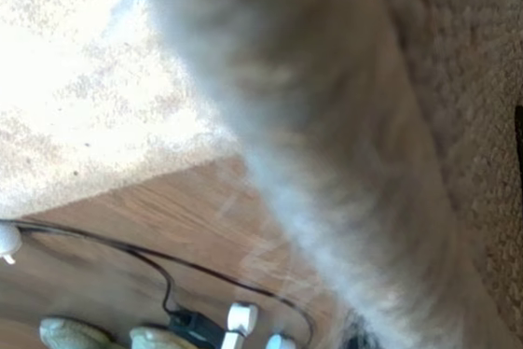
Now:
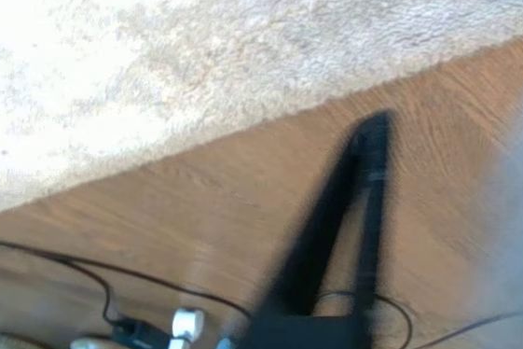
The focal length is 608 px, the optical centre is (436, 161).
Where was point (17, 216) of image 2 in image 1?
[92, 205]
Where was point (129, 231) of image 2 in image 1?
[194, 225]
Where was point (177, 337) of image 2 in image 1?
[232, 330]
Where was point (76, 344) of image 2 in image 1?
[135, 332]
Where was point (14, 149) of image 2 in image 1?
[96, 142]
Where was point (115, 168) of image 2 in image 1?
[187, 163]
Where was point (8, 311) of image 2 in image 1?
[75, 296]
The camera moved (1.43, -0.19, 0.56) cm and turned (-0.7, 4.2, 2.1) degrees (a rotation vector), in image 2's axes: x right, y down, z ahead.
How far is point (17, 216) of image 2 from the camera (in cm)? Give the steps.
Same point in image 1: (92, 205)
Lens distortion: too large to triangulate
Estimated depth ≈ 60.8 cm
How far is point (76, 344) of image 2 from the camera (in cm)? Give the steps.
Same point in image 1: (135, 332)
Lens distortion: too large to triangulate
Estimated depth ≈ 100.6 cm
